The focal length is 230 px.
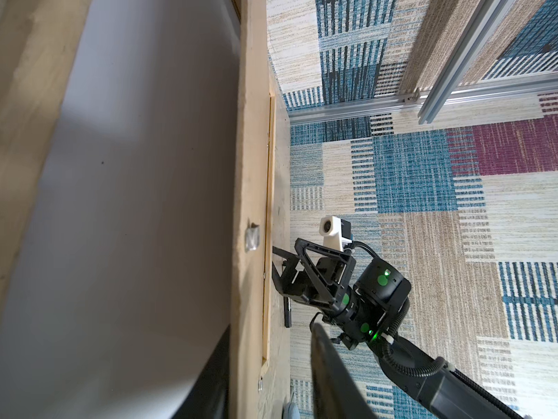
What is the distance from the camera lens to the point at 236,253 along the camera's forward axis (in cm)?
7.1

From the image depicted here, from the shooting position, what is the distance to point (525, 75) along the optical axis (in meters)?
0.589

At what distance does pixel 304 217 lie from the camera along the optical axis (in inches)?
27.98

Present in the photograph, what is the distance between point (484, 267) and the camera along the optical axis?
580 mm

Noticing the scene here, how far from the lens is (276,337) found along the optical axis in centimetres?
47.9

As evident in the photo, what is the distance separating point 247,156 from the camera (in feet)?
0.266

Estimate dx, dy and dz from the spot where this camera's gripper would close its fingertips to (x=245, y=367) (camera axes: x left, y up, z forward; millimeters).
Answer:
(8, 2, -20)

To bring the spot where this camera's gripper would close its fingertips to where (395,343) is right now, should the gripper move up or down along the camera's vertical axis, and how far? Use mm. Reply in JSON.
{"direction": "down", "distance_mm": 133}

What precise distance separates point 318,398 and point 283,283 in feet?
1.062

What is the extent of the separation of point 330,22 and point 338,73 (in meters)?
0.144

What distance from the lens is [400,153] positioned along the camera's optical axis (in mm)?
669

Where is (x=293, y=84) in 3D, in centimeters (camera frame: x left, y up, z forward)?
(-3.7, 31.5, 61.8)

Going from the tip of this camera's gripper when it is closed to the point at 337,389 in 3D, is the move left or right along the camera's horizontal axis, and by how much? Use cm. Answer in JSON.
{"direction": "right", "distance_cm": 1.8}

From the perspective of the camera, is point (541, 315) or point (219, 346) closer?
point (219, 346)

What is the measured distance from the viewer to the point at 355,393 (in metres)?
0.062

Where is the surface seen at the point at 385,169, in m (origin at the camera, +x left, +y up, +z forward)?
(-0.305, 0.110, 0.672)

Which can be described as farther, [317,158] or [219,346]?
[317,158]

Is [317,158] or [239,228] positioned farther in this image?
[317,158]

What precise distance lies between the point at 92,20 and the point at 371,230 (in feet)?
2.175

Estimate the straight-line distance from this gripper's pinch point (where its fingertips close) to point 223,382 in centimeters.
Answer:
3.2

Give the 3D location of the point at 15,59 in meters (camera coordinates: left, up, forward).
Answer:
(0.099, 0.053, 0.084)

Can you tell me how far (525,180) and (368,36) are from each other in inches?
20.18

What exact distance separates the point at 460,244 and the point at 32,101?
76.5cm

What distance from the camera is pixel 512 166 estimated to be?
59.7 cm

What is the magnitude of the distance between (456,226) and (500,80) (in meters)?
0.369
